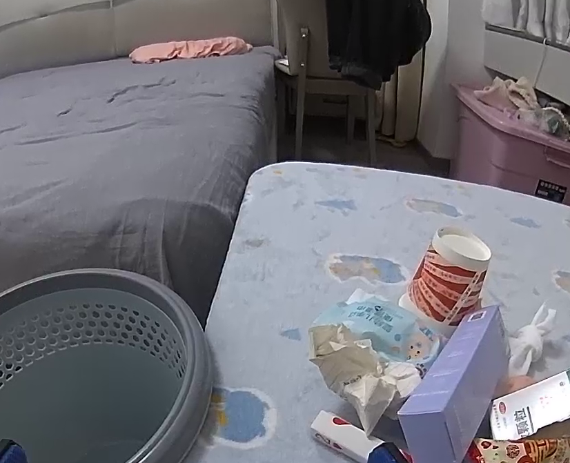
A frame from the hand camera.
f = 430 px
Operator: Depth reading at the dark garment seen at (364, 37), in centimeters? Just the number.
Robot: 137.4
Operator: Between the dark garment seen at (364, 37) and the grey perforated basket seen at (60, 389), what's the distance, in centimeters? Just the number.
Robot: 141.2
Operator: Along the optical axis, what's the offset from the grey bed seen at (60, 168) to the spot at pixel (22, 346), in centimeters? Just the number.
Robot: -21.8
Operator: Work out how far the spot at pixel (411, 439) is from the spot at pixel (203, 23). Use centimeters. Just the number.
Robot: 232.3
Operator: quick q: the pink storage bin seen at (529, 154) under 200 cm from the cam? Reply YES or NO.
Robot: YES
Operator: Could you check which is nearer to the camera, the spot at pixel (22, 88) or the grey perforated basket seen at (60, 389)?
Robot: grey perforated basket seen at (60, 389)
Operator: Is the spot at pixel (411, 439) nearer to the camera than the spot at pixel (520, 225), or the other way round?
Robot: spot at pixel (411, 439)
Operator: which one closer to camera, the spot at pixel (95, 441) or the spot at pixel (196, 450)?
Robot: spot at pixel (196, 450)
